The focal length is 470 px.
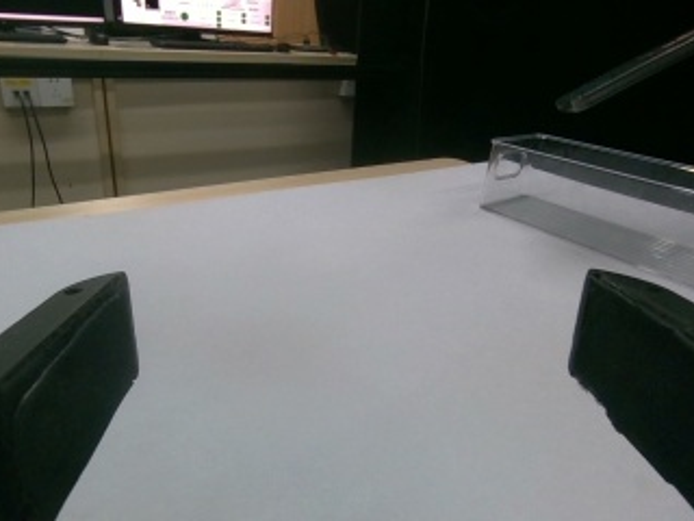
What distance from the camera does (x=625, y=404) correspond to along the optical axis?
0.077 meters

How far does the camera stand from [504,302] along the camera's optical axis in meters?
0.341

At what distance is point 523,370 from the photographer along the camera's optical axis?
27.3 centimetres

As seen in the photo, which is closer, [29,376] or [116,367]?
[29,376]

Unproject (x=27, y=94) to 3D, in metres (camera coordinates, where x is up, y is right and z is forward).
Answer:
(0.447, -0.860, 1.188)

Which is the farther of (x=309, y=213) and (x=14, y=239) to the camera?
(x=309, y=213)

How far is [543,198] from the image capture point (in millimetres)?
469

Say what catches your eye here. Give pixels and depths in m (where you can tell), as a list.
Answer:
- white table [280,294]: 0.319 m
- clear tray [627,196]

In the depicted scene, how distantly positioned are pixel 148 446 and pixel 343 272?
19.7cm

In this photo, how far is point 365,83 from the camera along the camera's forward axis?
1477 millimetres

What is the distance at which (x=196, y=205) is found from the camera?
448 millimetres

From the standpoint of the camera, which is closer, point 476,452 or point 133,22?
point 476,452

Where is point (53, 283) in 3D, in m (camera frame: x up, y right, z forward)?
(-0.015, -0.196, 0.297)

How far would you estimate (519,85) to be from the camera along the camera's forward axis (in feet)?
4.111

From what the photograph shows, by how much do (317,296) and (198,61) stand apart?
99.9 centimetres

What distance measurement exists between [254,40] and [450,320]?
1.864 m

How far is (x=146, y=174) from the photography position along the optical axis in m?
1.527

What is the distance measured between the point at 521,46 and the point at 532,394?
1.195 metres
